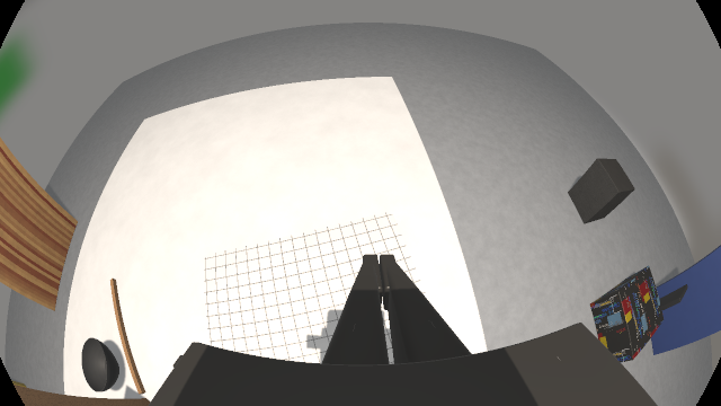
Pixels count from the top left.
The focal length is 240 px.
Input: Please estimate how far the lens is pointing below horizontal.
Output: 56 deg.
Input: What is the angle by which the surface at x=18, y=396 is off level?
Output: 90 deg.
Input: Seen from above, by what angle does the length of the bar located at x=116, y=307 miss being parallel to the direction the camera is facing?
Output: 39 deg.
